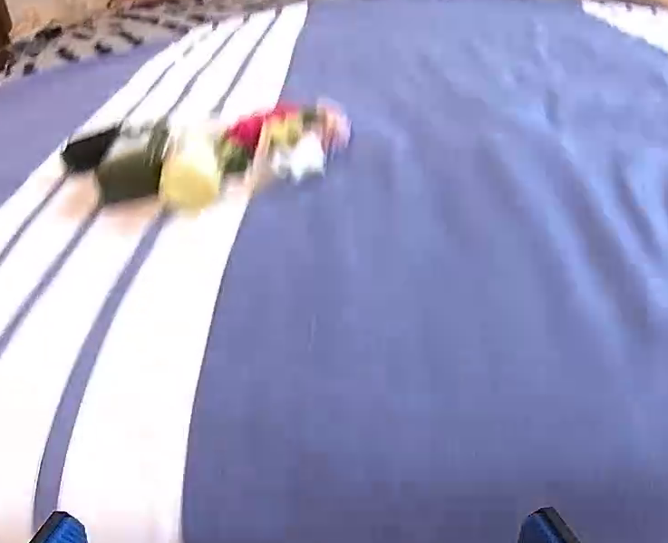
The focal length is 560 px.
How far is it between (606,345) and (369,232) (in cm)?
10.6

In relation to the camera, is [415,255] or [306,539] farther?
[415,255]

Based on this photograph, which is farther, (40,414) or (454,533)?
(40,414)

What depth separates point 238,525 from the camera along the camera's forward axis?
13.9 cm

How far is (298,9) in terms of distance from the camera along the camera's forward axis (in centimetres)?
83.1

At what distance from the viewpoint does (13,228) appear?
31.5cm

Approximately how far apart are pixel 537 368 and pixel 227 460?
0.097m

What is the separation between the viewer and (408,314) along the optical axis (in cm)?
18.6

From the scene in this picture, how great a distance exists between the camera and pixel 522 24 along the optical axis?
2.062 ft

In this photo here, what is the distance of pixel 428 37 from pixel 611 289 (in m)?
0.451

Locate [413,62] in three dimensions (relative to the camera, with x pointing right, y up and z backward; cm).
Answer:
(7.2, 19.0, -47.6)

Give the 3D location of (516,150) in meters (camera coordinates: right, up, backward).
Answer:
(0.097, 0.066, -0.284)

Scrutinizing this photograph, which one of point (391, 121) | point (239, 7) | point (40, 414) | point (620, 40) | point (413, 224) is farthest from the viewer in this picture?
point (239, 7)

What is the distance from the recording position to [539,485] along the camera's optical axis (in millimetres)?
136

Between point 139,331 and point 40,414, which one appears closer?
point 40,414

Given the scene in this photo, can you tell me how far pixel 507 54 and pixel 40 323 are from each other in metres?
0.461

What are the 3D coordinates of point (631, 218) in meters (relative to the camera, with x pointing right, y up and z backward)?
(0.132, 0.028, -0.224)

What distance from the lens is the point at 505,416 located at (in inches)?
5.92

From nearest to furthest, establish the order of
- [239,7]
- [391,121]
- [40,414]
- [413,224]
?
[40,414], [413,224], [391,121], [239,7]

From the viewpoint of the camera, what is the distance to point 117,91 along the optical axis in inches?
22.78

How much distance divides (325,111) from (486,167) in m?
0.099

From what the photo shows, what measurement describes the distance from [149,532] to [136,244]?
0.507 ft

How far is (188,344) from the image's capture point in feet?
0.618
